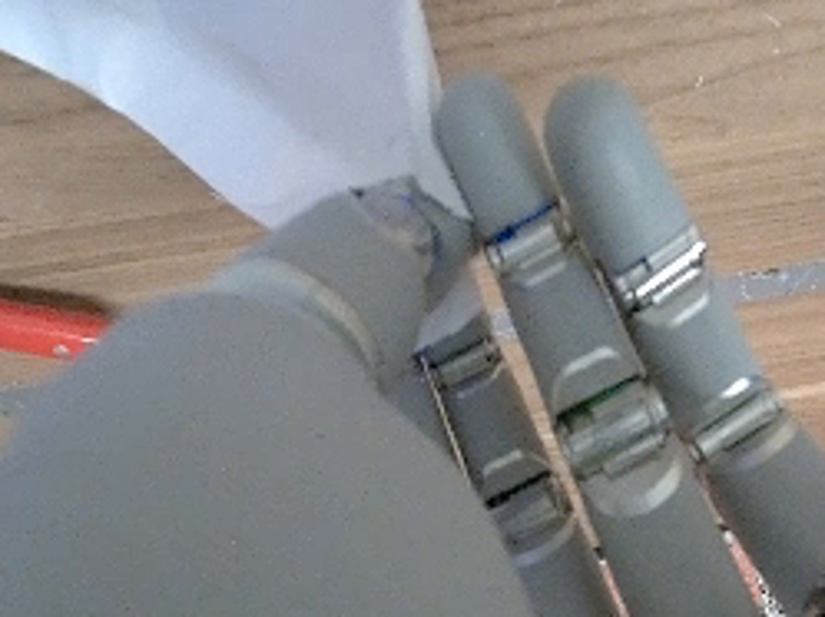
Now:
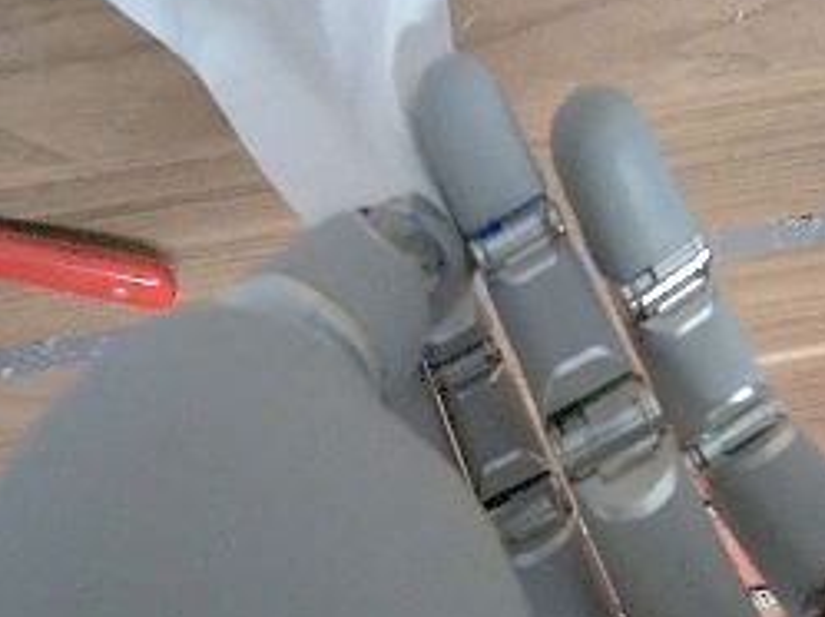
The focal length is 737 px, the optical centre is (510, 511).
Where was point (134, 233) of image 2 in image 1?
[77, 290]
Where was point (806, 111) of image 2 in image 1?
[770, 172]
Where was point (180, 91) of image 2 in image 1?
[119, 153]
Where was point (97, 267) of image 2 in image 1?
[38, 324]
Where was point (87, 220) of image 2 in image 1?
[27, 277]
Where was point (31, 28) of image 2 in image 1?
out of view
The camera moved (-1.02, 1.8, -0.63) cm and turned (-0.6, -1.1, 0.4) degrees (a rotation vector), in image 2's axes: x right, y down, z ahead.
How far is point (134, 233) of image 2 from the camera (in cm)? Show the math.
In image 1: (77, 290)
Lens distortion: small, but non-square pixels can throw off triangulation
Depth ≈ 24.6 cm
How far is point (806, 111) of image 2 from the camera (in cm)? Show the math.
In image 1: (770, 172)
Lens distortion: small, but non-square pixels can throw off triangulation
Depth ≈ 26.2 cm
